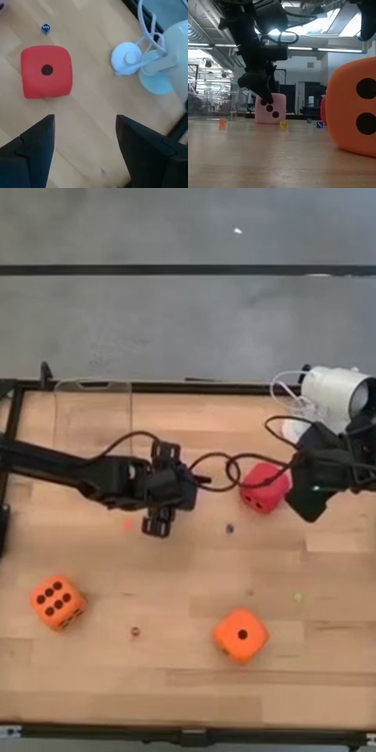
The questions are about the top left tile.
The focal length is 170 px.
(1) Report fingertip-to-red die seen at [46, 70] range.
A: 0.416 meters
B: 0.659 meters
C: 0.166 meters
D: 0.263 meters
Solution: C
